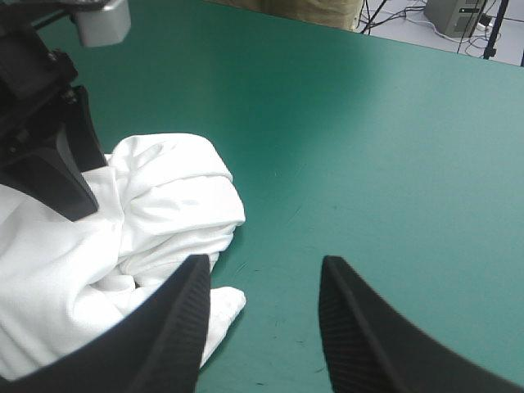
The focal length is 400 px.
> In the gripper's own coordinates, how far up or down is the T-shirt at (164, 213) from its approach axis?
71 millimeters down
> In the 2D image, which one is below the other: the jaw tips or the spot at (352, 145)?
the jaw tips
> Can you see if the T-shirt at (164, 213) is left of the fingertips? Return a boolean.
true
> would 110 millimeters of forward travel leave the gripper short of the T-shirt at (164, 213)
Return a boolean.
true
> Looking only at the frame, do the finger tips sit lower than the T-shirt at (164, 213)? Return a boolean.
true
